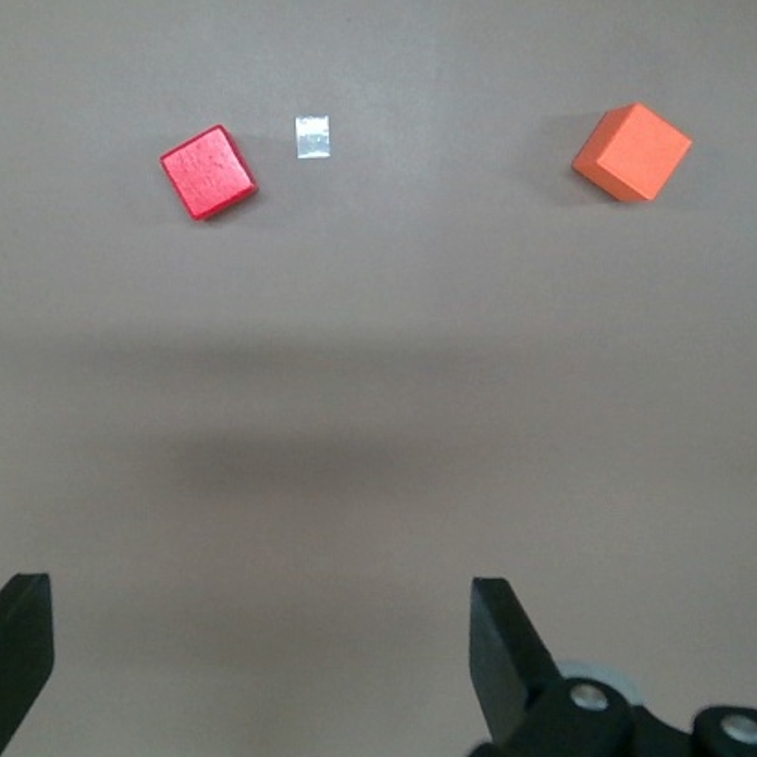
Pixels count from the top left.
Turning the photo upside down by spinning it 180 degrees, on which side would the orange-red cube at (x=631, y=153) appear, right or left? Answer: left
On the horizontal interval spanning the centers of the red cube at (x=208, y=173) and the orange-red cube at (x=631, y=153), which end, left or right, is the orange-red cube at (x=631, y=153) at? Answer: right
